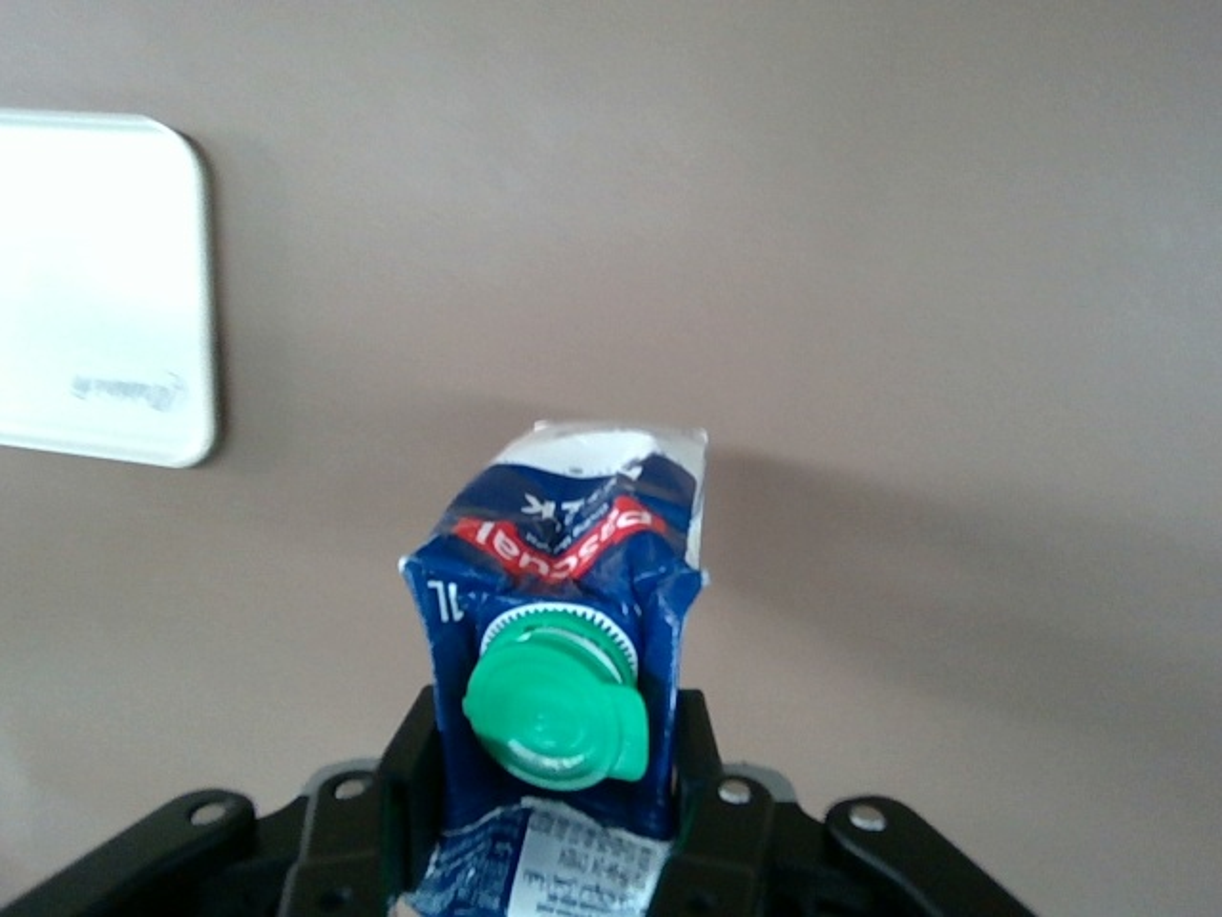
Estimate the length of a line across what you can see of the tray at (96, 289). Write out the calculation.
True size ≈ 23.0 cm
Edge pixels: (110, 115), (110, 459)
Size in the image = 459 − 115 = 344 px
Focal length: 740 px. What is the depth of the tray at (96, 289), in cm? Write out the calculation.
Distance = focal length × true size ÷ size in the image = 740 × 23.0 ÷ 344 = 49.5 cm
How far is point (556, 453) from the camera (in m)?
0.174
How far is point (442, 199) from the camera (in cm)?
43.8
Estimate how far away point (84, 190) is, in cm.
48.0
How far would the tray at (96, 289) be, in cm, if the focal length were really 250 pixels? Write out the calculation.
Distance = focal length × true size ÷ size in the image = 250 × 23.0 ÷ 344 = 16.7 cm
